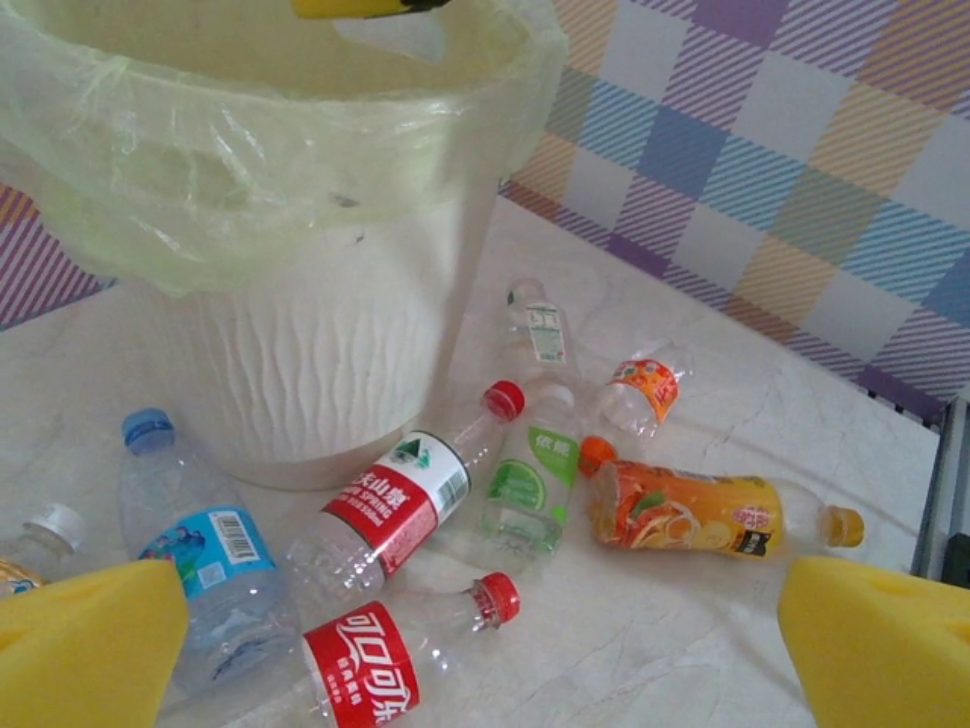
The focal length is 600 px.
<question>Suppose the planner flips the frame vertically. Which side, left or right, holds the blue-capped bottle seen at 214,564?</question>
<answer>Left</answer>
<question>If I flick the bin seen at 284,182 sideways toward whichever left-or-right border of the image is farthest, does it go left or right?</question>
<answer>Right</answer>
<question>Would the blue-capped bottle seen at 214,564 survive a crop that discards everything to the right of the gripper?</question>
<answer>Yes</answer>
